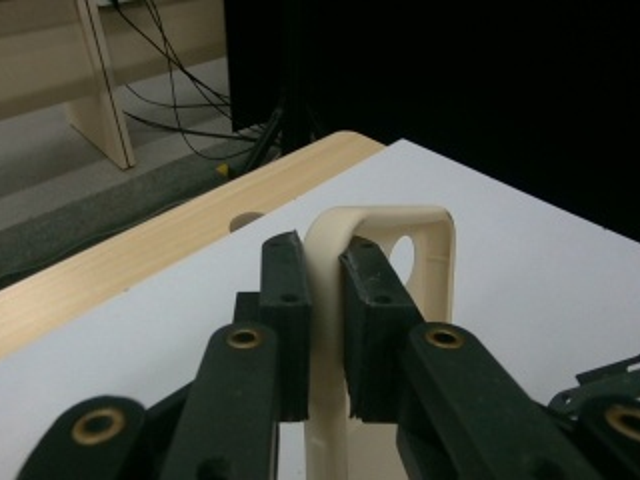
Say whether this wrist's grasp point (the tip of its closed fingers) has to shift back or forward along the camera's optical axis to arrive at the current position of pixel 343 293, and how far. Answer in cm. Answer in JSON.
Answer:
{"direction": "back", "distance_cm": 1.8}

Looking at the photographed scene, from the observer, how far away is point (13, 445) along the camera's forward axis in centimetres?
26.2

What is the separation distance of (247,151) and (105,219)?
631mm

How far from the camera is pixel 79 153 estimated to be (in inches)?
68.62

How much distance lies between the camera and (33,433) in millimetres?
269

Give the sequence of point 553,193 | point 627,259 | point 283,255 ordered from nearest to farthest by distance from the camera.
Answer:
point 283,255
point 627,259
point 553,193

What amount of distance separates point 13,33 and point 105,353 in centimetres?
133.0

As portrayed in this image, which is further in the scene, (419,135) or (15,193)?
(15,193)

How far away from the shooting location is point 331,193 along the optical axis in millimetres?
487

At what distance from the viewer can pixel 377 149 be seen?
0.602m

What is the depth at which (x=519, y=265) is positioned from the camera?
418mm

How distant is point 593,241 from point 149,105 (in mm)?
2062

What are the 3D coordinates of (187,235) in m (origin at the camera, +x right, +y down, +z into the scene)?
(-0.143, -0.006, 0.453)

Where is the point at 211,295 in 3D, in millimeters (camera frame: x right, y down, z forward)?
(-95, 48, 369)

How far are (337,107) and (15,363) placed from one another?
4.085 feet

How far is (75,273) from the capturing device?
0.404 m

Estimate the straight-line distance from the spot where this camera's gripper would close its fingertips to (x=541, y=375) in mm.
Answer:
289

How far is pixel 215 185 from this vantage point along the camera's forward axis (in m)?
1.612

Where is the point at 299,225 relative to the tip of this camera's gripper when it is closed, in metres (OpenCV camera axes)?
(-0.022, -0.023, 0.330)

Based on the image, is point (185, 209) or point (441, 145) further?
point (441, 145)

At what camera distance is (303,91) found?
140.7 centimetres

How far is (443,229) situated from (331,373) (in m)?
0.090

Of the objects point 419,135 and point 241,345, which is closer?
point 241,345

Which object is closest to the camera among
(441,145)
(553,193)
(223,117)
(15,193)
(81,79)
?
(553,193)

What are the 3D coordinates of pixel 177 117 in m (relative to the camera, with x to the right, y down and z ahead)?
(-0.667, -0.573, 1.965)

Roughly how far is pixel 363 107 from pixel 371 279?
130.2 centimetres

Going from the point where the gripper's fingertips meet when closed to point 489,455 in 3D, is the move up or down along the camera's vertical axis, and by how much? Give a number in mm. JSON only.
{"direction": "down", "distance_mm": 16}
